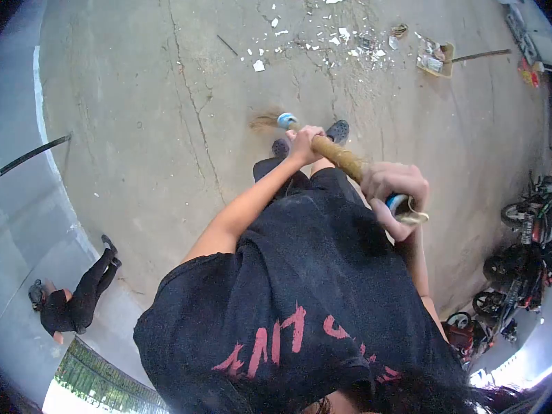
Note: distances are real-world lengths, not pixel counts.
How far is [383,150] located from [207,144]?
1056mm

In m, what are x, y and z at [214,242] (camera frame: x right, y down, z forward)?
(-0.091, 0.053, 0.302)

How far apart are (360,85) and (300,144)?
0.86 meters

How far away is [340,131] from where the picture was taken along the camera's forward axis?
3.479 feet

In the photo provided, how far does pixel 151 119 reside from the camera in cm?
114.9

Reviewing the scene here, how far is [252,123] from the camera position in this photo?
3.687 ft

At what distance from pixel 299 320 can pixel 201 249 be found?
19.9 cm

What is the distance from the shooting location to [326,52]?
89.6 cm

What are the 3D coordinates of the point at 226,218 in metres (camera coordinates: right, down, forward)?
(-0.079, 0.019, 0.331)

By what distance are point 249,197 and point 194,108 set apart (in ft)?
3.40

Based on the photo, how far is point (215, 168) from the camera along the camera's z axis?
125.8 centimetres

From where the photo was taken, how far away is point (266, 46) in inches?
35.29

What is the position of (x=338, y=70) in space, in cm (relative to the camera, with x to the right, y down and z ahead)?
(33.6, -73.8, 93.6)

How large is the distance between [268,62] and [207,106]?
1.419ft

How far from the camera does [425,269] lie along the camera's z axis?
10.57 inches

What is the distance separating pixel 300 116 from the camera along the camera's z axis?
1092mm

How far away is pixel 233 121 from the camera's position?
1.12 metres

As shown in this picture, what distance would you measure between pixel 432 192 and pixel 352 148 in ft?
2.43
